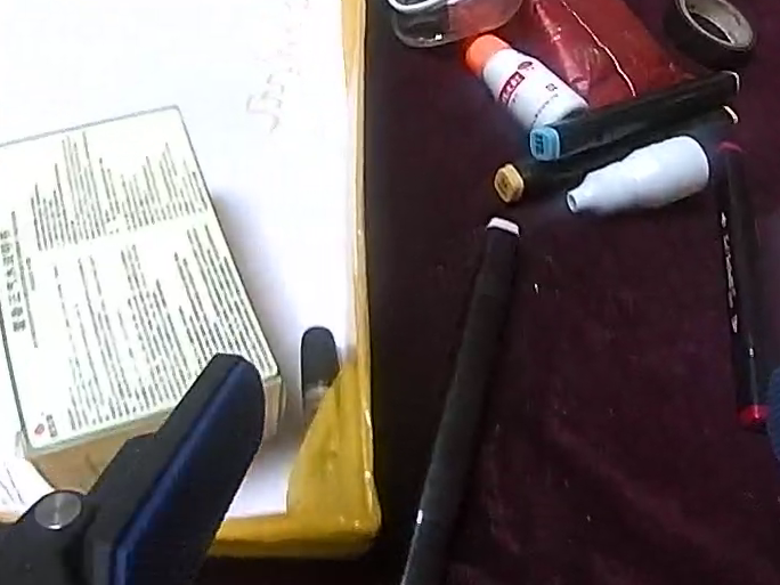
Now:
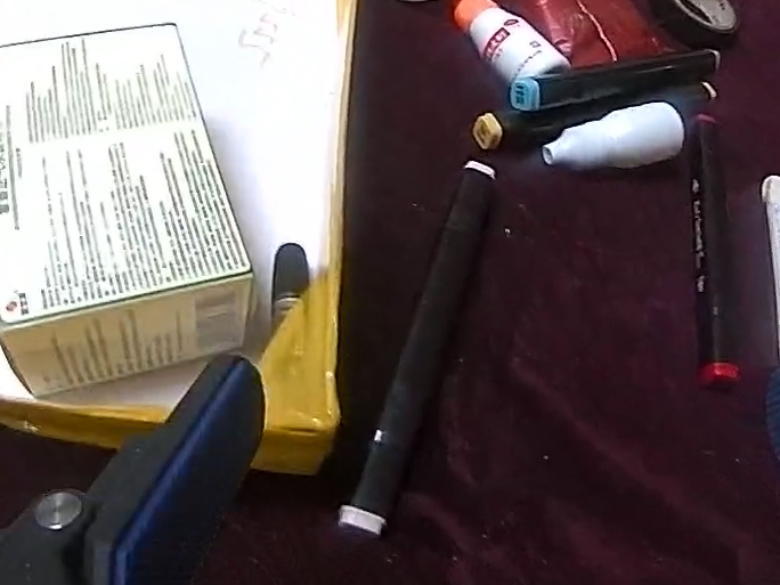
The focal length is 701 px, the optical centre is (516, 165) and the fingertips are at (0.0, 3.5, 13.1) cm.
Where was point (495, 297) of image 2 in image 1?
[526, 357]
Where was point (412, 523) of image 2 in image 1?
out of view
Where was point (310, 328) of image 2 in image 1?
[344, 421]
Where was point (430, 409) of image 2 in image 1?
[470, 482]
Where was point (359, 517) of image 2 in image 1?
out of view
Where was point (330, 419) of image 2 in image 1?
[371, 519]
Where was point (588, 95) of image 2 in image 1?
[609, 136]
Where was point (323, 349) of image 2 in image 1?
[358, 444]
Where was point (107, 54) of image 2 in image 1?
[110, 146]
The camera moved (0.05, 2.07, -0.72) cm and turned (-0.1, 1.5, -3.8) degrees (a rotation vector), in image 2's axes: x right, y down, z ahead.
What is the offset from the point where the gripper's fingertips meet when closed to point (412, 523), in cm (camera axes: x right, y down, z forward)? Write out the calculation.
Match in image 1: out of view, so can't triangulate
Depth by eye ≈ 18.8 cm
Right of the camera ≈ -3.1 cm
Down from the camera ≈ 10.7 cm
Offset = (right, down, depth) - fingertips = (-3.1, 10.7, 18.8) - (0.0, 3.5, 13.1) = (-3.1, 7.2, 5.7) cm
If I closed now, would that point be between the fingertips? no
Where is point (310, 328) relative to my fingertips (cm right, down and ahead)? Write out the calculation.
Match in image 1: (344, 421)
Lens distortion: too large to triangulate
Depth by eye ≈ 17.5 cm
Right of the camera ≈ -5.4 cm
Down from the camera ≈ 4.3 cm
Offset = (right, down, depth) - fingertips = (-5.4, 4.3, 17.5) - (0.0, 3.5, 13.1) = (-5.4, 0.8, 4.4) cm
If I closed now, would that point be between the fingertips? no
